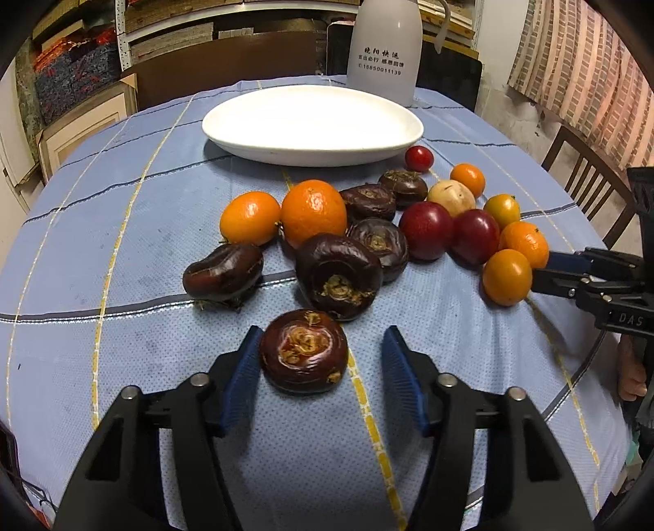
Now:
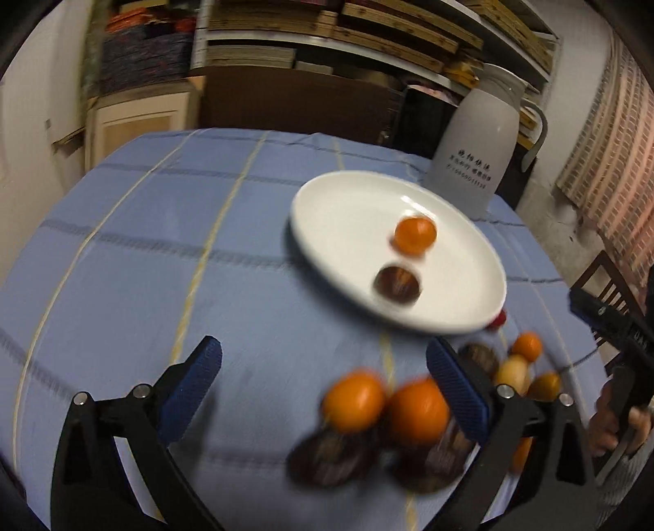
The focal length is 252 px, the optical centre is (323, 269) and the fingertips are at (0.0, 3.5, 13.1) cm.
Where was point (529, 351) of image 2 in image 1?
[469, 178]
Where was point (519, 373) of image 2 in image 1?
[452, 189]
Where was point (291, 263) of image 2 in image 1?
[214, 160]
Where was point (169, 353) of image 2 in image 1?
[116, 242]
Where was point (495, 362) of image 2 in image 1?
[421, 183]
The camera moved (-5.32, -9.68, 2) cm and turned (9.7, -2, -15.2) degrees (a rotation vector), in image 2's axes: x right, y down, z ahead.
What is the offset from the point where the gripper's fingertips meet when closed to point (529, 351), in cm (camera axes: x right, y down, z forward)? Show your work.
Match in image 1: (469, 178)
Lens distortion: too large to triangulate
Depth: about 18.0 cm
Right of the camera: about 20.9 cm
Down from the camera: about 8.4 cm
Offset = (right, down, depth) - fingertips = (20.9, 8.4, 18.0) - (0.0, 3.5, 13.1) = (20.9, 4.9, 4.9) cm
Would closing now pinch that exact spot? no
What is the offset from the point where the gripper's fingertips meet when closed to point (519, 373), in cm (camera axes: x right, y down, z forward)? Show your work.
Match in image 1: (452, 189)
Lens distortion: too large to triangulate
Depth: about 15.5 cm
Right of the camera: about 17.1 cm
Down from the camera: about 9.1 cm
Offset = (right, down, depth) - fingertips = (17.1, 9.1, 15.5) - (0.0, 3.5, 13.1) = (17.1, 5.6, 2.4) cm
Would closing now pinch that exact spot? no
